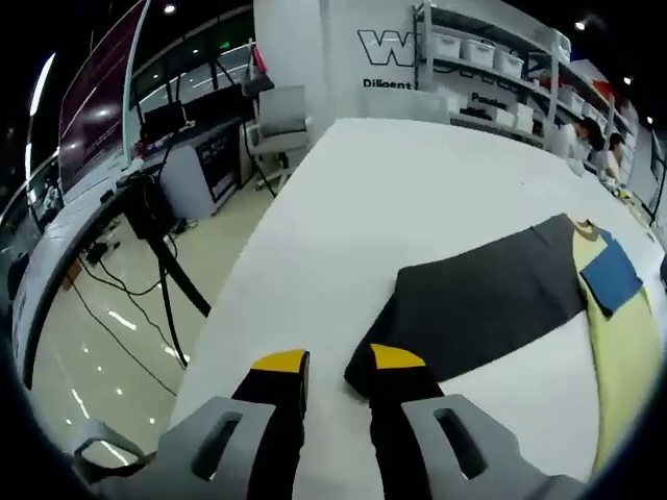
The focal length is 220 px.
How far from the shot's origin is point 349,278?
0.199 m

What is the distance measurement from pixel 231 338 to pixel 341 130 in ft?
2.200

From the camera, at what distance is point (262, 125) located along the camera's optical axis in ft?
5.896

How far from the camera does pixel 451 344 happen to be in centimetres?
13.9

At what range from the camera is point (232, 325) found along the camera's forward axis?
16.7cm

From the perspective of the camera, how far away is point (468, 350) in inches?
5.22

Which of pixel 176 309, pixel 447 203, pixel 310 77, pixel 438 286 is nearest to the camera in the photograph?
pixel 438 286

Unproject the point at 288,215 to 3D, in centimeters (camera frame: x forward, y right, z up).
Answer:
(28.4, -6.6, 4.5)

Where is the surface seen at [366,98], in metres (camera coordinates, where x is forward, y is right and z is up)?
(0.824, 0.126, 0.683)

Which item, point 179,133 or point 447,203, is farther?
point 179,133

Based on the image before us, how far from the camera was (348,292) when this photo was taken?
0.616 feet

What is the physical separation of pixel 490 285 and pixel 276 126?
7.103ft

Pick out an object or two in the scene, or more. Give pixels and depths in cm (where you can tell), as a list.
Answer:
- chair (276,115): 174.1 cm
- table (416,188): 31.8 cm
- grey sleeve (479,302): 16.2 cm
- tripod (156,260)

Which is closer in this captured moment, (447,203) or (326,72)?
(447,203)

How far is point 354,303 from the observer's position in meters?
0.179

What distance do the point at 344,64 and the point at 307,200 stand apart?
7.888 ft

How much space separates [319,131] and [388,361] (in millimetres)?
2387

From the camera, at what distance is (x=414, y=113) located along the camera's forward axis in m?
0.842
